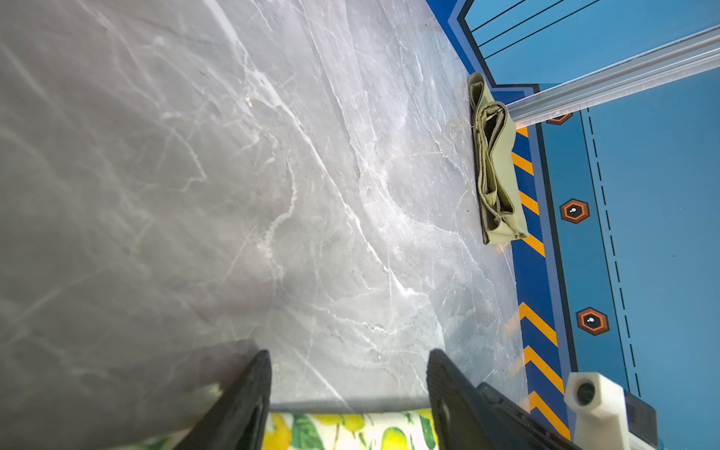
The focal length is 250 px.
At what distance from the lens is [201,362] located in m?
0.083

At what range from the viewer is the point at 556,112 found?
21.07 inches

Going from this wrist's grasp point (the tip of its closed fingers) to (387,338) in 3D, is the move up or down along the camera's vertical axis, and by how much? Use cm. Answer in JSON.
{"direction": "down", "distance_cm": 2.0}

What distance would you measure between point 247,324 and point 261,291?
12 mm

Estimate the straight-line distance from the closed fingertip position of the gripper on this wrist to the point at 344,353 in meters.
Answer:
0.039

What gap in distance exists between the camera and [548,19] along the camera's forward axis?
36.2 cm

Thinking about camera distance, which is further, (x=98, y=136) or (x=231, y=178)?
(x=231, y=178)

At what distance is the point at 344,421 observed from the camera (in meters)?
0.123

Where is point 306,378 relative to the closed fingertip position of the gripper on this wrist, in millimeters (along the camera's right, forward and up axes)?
(-20, 17, -15)

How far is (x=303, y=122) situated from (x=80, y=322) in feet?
0.345

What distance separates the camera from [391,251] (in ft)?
0.577

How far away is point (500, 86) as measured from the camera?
0.499 metres

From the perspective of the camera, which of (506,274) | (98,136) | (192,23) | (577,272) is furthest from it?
(577,272)

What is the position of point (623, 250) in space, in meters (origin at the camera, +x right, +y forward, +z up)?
(0.501, 0.464, -0.051)

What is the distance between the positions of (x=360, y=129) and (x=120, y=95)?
0.386ft

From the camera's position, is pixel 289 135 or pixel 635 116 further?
pixel 635 116

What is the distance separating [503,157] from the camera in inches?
15.16

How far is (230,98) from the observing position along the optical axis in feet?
0.328

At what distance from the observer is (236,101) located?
10.2 centimetres

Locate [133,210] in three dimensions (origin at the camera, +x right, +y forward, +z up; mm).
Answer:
(-64, 74, 3)

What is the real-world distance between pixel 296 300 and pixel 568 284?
61.4 centimetres

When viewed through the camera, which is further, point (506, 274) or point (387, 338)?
point (506, 274)

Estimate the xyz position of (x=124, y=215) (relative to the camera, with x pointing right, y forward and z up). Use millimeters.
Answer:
(-65, 72, 2)

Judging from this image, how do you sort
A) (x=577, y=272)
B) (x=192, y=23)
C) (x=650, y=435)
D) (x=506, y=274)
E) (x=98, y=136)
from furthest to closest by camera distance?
(x=577, y=272), (x=506, y=274), (x=650, y=435), (x=192, y=23), (x=98, y=136)

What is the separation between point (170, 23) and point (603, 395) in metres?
0.360

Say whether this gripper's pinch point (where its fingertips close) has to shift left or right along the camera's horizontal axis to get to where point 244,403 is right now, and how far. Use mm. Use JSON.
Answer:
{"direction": "left", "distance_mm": 29}

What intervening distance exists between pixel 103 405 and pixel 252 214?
0.064 m
